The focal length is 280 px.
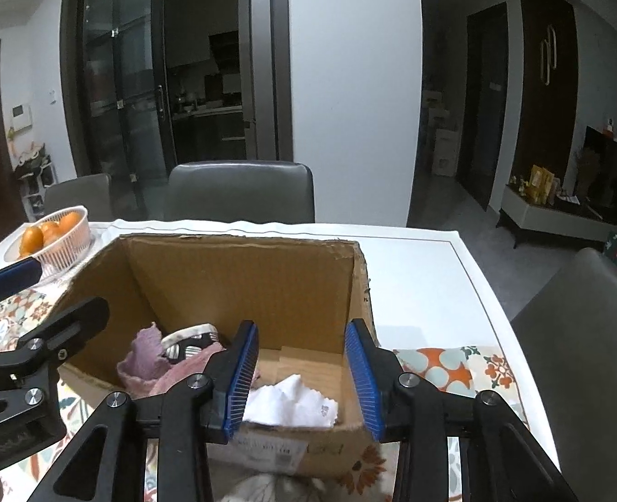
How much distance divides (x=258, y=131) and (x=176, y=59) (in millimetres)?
2643

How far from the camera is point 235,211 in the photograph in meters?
0.598

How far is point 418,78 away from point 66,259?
1.403 m

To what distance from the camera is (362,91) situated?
1.093 metres

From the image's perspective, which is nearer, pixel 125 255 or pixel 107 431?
pixel 107 431

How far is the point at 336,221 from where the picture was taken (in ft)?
4.819

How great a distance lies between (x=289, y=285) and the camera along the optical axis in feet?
0.791

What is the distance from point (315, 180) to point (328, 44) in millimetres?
669

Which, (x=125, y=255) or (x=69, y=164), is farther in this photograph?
(x=69, y=164)

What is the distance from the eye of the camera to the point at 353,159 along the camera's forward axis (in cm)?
127.7

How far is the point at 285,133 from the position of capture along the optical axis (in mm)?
1255

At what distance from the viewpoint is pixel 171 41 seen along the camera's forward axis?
2.559 meters

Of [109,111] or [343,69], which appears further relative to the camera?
[109,111]

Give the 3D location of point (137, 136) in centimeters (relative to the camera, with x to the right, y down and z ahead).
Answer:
(-105.9, -71.3, 141.5)

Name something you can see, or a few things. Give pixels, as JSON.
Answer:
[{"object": "white pinked-edge cloth", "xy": [292, 406]}]

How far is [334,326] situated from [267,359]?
0.084m

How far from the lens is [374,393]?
75 mm

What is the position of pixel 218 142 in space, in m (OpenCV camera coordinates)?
(-1.096, -1.331, 3.164)
